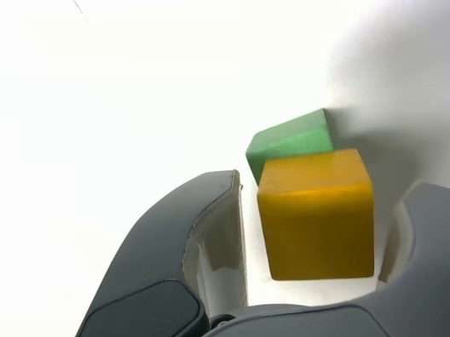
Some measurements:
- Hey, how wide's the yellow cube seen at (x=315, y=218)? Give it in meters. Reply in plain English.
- roughly 0.04 metres
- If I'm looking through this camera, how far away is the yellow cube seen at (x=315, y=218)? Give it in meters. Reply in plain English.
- The yellow cube seen at (x=315, y=218) sits about 0.12 metres away.
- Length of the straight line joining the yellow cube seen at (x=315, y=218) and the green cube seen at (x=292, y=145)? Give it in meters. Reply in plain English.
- approx 0.05 metres
